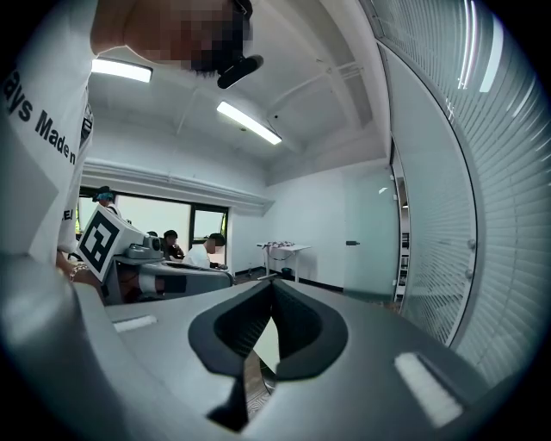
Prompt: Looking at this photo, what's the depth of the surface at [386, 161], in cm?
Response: 170.5 cm.

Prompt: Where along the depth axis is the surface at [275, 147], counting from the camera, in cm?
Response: 301.9 cm.

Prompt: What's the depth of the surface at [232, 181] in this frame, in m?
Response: 2.915 m.

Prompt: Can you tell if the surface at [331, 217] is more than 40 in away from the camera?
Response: Yep.

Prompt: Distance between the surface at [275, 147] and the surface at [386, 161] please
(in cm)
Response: 241.1 cm.

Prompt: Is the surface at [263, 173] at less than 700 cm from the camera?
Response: Yep.

